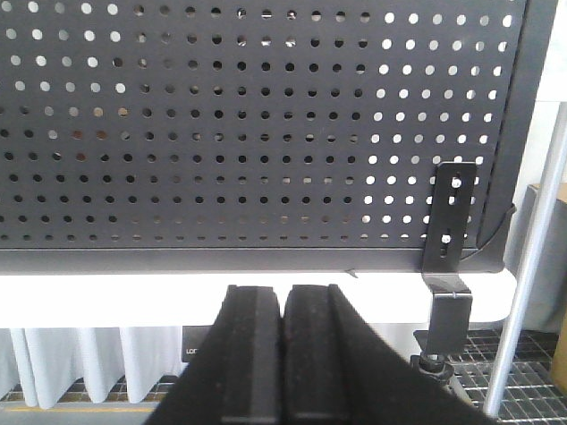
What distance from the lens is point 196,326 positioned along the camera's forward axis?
0.336 meters

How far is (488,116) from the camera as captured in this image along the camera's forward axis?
31.9cm

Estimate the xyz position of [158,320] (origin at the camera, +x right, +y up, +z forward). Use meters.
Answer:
(-0.092, -0.080, 0.331)

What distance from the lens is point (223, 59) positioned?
29.3cm

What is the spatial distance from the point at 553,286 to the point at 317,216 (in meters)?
1.335

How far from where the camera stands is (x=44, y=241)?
0.337m

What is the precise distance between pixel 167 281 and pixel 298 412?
29.8 cm

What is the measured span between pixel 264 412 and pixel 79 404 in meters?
1.423

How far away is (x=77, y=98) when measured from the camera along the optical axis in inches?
11.71

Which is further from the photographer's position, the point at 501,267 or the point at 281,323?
the point at 501,267

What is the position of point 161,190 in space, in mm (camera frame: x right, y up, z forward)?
(-90, 16, 326)

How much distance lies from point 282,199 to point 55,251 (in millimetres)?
177

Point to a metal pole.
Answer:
(533, 267)

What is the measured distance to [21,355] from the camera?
3.883ft

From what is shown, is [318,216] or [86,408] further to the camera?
[86,408]

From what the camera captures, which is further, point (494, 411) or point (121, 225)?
point (494, 411)

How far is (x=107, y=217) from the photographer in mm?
333

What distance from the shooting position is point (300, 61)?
295mm
